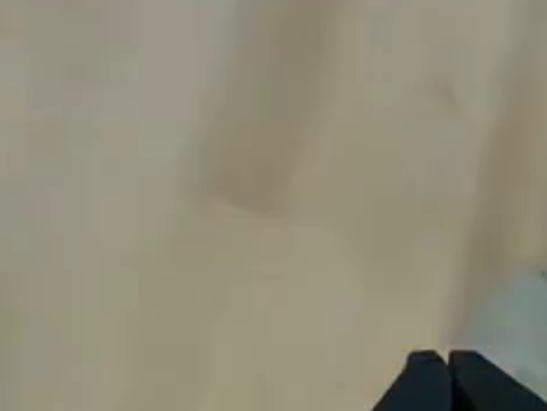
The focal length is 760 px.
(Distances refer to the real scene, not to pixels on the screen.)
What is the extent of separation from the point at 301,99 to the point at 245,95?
26mm

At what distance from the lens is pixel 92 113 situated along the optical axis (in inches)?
12.31

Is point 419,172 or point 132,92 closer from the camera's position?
point 132,92

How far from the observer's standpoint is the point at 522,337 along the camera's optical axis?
1.157 ft

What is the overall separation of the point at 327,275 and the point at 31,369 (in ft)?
0.416

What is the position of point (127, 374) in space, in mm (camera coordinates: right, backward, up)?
(-56, -305, -67)

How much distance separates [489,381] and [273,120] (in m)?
0.258

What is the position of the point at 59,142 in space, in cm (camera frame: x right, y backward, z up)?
(-8.1, -30.7, 2.4)

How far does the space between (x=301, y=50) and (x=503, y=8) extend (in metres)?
0.122

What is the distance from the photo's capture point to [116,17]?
321 millimetres

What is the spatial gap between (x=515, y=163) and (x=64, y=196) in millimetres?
221

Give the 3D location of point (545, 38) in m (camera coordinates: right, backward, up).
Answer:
(0.148, -0.402, 0.091)

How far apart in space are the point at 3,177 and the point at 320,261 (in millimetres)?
132

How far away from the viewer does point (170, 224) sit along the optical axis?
0.318 meters

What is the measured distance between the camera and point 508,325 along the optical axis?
0.362 m

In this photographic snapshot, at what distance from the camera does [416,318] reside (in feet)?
1.160

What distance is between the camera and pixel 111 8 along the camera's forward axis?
320 millimetres

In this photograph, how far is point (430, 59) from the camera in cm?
37.4

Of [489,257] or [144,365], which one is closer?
[144,365]

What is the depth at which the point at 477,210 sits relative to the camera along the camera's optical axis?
0.373 meters
